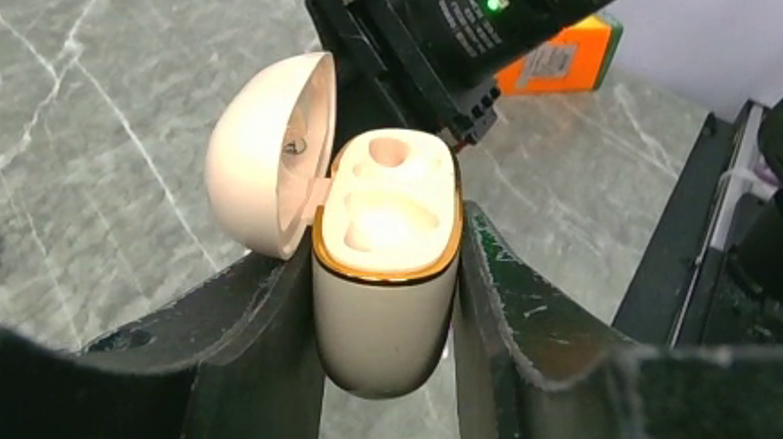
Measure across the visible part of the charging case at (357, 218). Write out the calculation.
Actual size ≈ 4.9 cm
Endpoints: (256, 77), (443, 339)
Size in pixels = √((443 − 256)² + (339 − 77)²) = 322 px
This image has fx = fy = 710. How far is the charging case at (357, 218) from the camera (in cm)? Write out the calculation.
Distance from the camera = focal length × actual size / size in pixels = 710 × 4.9 / 322 = 10.8 cm
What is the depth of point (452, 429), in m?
0.338
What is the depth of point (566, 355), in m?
0.071
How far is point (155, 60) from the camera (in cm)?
53.7
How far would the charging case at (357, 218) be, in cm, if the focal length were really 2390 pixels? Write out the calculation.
Distance from the camera = focal length × actual size / size in pixels = 2390 × 4.9 / 322 = 36.4 cm
